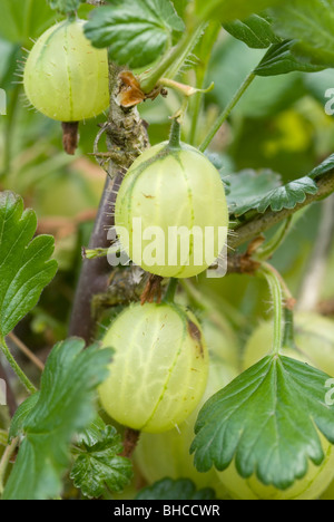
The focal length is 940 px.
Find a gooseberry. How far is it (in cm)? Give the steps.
Pixel: (172, 211)
Opposite edges: (168, 143), (176, 277)
Apparent size = sqrt((176 - 168)^2 + (277 - 143)^2) = 134 px
True size ≈ 2.1 cm
Distance = focal length * true size / apparent size = 940 * 2.1 / 134 = 14.7 cm
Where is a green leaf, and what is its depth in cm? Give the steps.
Pixel: (273, 197)
Opposite edges: (231, 208), (316, 187)
Apparent size = sqrt((316 - 231)^2 + (208 - 187)^2) = 88 px
True size ≈ 1.6 cm
Distance = focal length * true size / apparent size = 940 * 1.6 / 88 = 17.1 cm
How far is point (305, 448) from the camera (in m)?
0.15
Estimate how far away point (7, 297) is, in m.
0.17
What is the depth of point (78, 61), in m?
0.16
